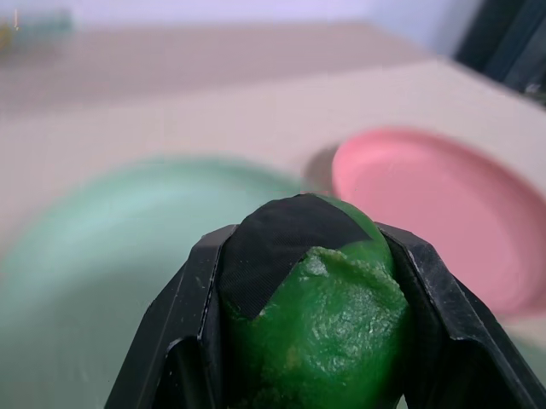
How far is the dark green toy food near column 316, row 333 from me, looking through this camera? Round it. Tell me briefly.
The depth is 6 centimeters.
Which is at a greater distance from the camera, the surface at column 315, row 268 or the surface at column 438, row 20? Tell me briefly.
Probably the surface at column 438, row 20.
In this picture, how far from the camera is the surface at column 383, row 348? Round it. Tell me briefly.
Approximately 6 centimeters.
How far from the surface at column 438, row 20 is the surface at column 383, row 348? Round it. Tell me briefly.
About 100 centimeters, straight-line.
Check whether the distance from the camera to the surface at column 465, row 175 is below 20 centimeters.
no
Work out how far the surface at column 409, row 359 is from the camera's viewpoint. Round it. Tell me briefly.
I'd estimate 6 centimeters.
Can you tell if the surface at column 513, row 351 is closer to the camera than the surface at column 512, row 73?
yes
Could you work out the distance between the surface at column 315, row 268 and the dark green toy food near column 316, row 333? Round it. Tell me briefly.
approx 1 centimeter
